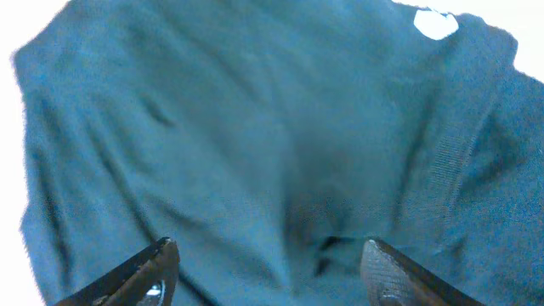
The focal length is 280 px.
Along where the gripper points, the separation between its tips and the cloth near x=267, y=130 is 12 cm.
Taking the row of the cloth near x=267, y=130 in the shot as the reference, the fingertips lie below it.
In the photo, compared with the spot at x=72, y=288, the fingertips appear higher.
